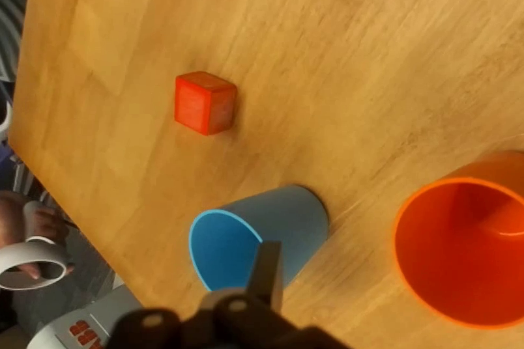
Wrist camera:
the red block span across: 4.7cm
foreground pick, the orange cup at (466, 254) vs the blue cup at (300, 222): the orange cup
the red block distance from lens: 35.3cm
